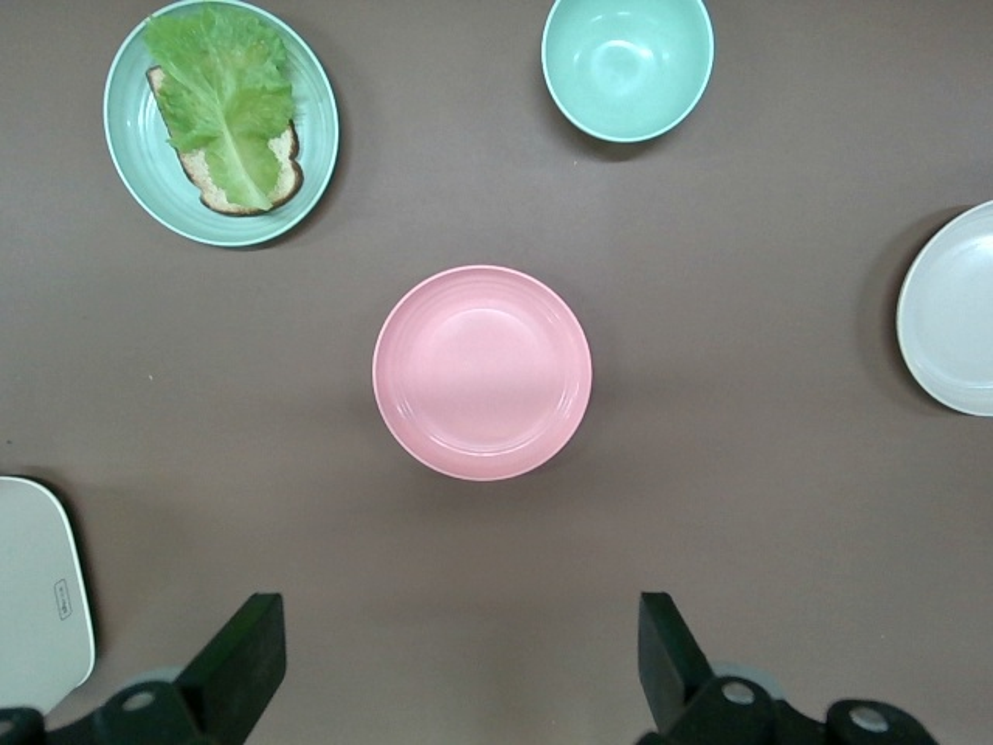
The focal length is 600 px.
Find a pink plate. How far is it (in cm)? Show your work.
Pixel: (481, 363)
Opposite edges: (405, 296), (558, 449)
Size in pixels = sqrt((558 - 405)^2 + (449 - 296)^2) = 216 px
Real size: about 19.9 cm
Depth = focal length * real size / size in pixels = 600 * 19.9 / 216 = 55.3 cm
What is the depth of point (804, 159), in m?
0.53
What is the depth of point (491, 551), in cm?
60.3
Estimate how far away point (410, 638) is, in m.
0.62
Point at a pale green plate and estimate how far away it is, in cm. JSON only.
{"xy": [146, 162], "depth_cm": 52.5}
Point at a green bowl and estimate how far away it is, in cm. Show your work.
Pixel: (626, 62)
Opposite edges: (545, 71), (709, 71)
Size in pixels = 709 - 545 = 164 px
Real size: about 13.0 cm
Depth = focal length * real size / size in pixels = 600 * 13.0 / 164 = 47.6 cm
